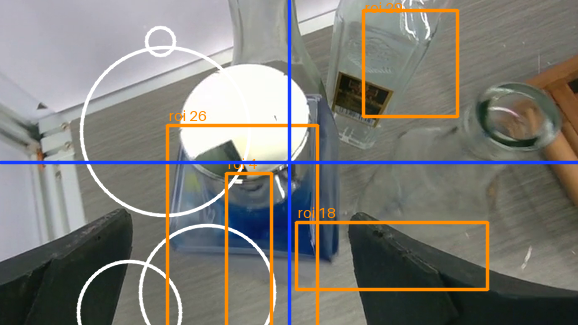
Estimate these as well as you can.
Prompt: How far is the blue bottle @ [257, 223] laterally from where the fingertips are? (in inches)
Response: 0.3 to the right

